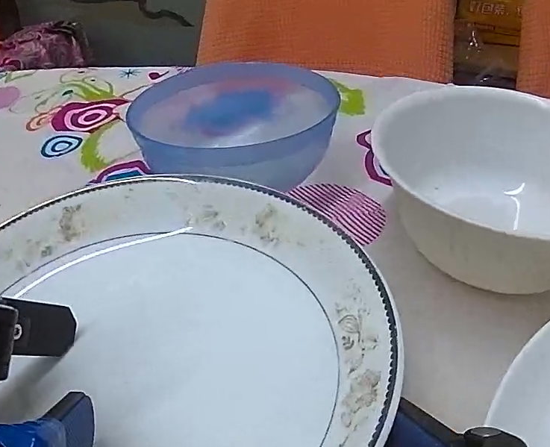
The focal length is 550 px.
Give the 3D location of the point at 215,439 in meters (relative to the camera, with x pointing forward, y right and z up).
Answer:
(0.161, -0.018, -0.066)

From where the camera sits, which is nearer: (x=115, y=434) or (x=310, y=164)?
(x=115, y=434)

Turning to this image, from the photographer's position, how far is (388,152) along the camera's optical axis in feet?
0.718

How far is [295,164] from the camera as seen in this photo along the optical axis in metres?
0.239

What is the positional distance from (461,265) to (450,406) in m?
0.053

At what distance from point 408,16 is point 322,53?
5.29 inches

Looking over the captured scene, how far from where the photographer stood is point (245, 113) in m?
0.297

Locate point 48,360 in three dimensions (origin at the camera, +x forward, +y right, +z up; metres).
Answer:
(0.188, -0.082, -0.049)

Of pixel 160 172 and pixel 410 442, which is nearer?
pixel 410 442

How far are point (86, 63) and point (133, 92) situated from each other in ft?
3.819

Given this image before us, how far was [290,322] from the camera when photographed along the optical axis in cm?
19.0

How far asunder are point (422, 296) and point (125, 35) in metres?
1.468

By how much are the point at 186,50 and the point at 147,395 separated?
1410 millimetres

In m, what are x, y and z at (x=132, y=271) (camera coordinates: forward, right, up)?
(0.218, -0.057, -0.019)

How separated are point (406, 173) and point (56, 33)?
1374 mm

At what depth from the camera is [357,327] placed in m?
0.173

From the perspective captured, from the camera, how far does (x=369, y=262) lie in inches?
7.15

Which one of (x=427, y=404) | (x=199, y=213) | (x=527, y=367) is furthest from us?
(x=199, y=213)

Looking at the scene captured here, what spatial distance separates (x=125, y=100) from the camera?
376mm

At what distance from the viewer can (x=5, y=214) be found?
0.273 metres

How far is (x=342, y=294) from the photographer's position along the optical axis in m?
0.185

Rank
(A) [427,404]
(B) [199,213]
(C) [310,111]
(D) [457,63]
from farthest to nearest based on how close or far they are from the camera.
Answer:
(D) [457,63]
(C) [310,111]
(B) [199,213]
(A) [427,404]

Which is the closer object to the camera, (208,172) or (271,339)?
(271,339)
